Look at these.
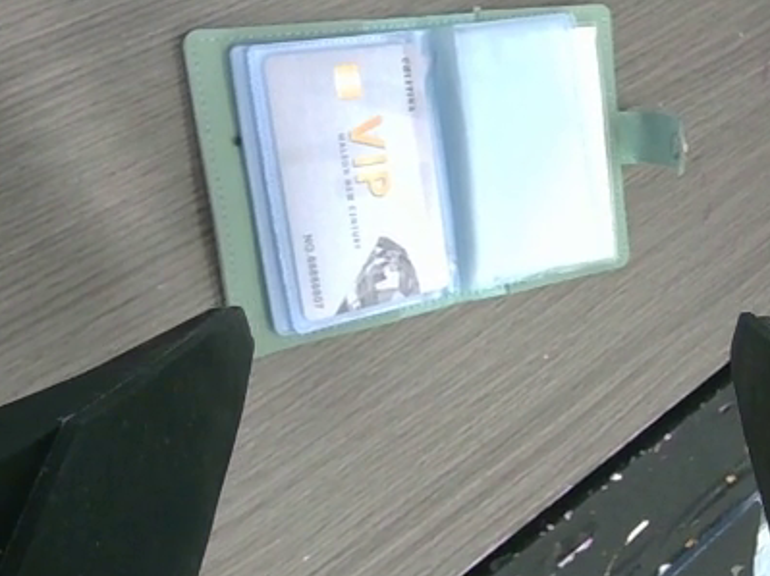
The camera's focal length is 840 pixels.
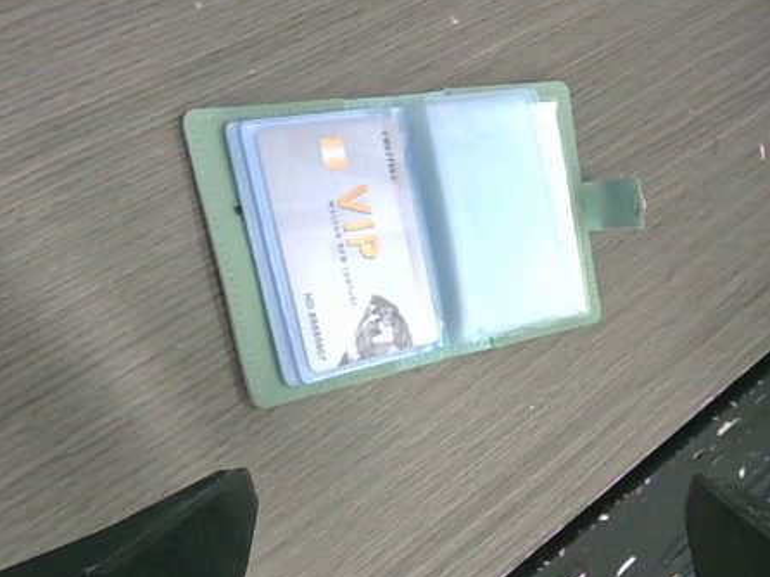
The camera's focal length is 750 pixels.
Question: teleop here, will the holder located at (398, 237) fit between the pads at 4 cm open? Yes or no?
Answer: no

